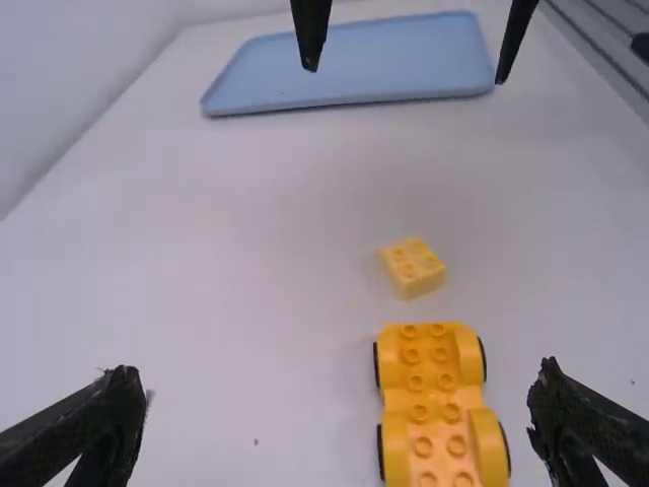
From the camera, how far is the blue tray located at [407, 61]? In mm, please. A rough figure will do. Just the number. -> 538
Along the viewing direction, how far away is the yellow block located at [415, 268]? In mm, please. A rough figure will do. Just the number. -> 268
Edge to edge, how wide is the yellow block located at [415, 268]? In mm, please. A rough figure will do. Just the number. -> 35
